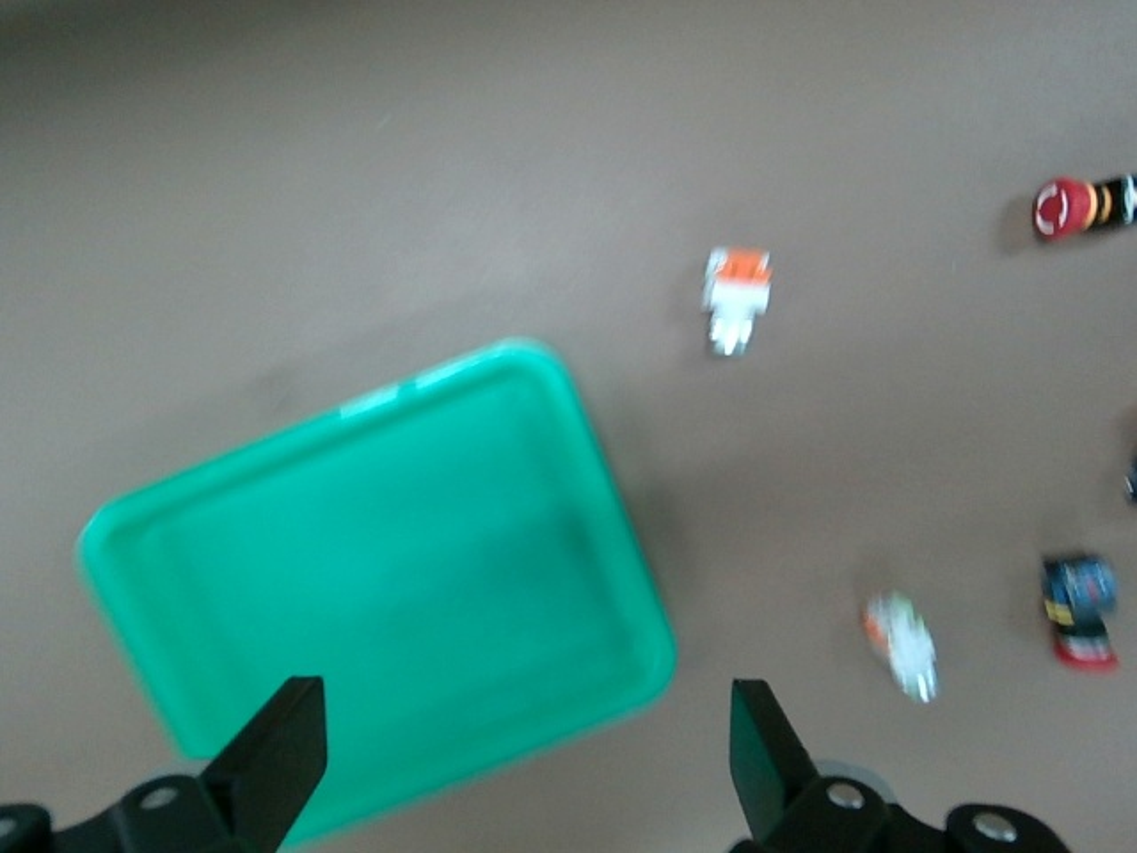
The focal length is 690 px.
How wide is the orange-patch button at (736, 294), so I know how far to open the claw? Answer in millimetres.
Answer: 42
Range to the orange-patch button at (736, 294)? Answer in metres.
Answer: 0.450
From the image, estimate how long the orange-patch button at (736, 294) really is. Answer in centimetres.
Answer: 7.0
